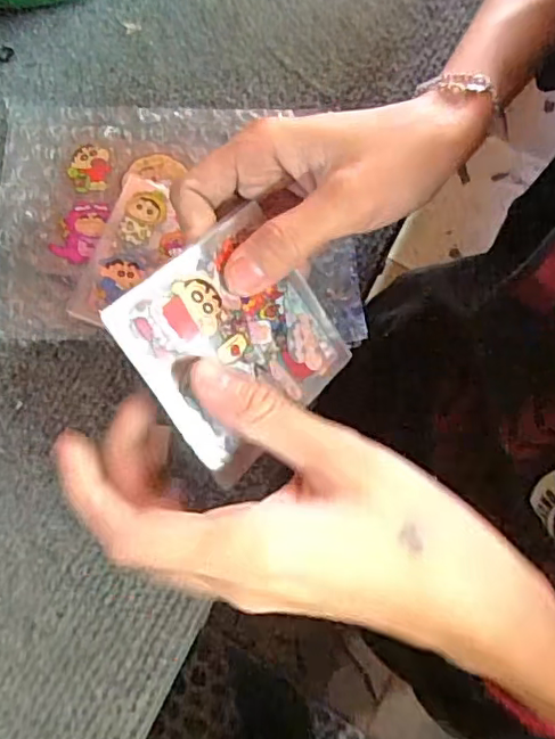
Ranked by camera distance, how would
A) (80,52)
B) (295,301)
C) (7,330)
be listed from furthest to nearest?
(80,52)
(7,330)
(295,301)

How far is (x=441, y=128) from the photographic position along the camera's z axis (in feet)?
0.771

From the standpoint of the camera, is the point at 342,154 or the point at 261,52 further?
the point at 261,52

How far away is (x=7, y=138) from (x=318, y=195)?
18.1 cm

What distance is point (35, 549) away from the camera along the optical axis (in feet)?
0.913

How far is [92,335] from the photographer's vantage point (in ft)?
0.957

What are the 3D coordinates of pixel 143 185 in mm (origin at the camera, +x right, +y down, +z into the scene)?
(-66, -92, 299)

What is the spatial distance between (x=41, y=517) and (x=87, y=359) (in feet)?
0.228

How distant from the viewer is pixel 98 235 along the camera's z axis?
295mm

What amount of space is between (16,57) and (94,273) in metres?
0.138

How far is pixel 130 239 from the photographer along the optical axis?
0.965ft

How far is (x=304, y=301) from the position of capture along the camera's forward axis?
0.829 feet

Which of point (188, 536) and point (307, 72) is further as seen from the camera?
point (307, 72)

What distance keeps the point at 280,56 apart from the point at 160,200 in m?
0.114

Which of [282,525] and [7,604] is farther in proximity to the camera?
[7,604]

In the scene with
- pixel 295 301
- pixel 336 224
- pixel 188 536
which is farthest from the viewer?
pixel 295 301

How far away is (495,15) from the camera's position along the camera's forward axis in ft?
0.906

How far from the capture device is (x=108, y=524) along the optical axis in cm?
19.7

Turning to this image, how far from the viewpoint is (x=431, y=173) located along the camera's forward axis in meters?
0.235

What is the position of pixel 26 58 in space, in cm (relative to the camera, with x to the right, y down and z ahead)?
(-13.7, -17.0, 31.0)

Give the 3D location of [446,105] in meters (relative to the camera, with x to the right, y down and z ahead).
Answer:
(0.066, -0.103, 0.242)

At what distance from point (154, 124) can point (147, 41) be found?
0.184 ft

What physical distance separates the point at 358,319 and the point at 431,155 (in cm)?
9.2
